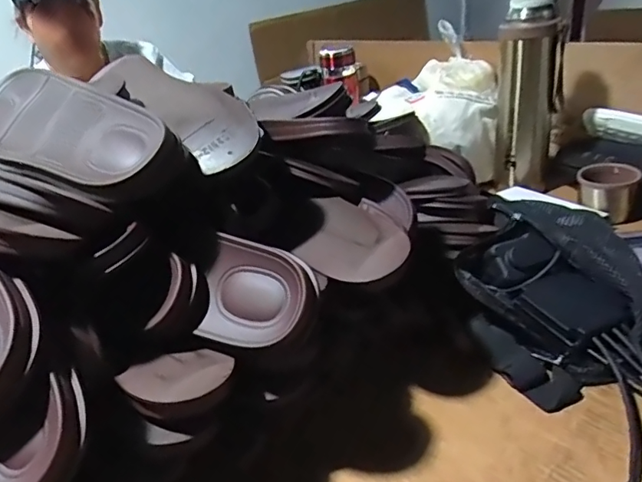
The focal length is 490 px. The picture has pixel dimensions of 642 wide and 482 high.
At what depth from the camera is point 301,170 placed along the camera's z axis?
1.623 ft

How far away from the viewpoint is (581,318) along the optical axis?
0.497 m

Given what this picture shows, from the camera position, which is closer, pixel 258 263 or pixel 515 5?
pixel 258 263

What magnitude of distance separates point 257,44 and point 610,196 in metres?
1.869

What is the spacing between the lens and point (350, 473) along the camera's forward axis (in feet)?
1.353

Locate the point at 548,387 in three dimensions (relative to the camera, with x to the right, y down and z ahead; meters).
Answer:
(0.210, 0.136, 0.472)

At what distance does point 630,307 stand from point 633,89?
1.587ft

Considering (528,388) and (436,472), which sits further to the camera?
(528,388)

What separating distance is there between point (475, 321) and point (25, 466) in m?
0.426

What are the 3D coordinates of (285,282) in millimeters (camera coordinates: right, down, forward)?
(-26, 29, 352)

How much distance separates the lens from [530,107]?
0.760 m

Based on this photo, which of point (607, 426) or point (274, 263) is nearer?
point (274, 263)

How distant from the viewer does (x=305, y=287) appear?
0.344 meters

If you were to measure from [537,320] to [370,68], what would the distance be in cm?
80.1

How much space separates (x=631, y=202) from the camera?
70.0 centimetres

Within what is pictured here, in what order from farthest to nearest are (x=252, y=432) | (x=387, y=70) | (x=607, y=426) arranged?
(x=387, y=70)
(x=607, y=426)
(x=252, y=432)

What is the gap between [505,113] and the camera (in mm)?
778

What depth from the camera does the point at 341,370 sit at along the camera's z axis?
0.465m

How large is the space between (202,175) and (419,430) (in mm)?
296

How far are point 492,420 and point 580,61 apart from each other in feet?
1.994

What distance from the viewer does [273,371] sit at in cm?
38.5

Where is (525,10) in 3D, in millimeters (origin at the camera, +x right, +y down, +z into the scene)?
(274, -311, 683)

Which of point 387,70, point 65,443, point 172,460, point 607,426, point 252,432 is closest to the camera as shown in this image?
point 65,443
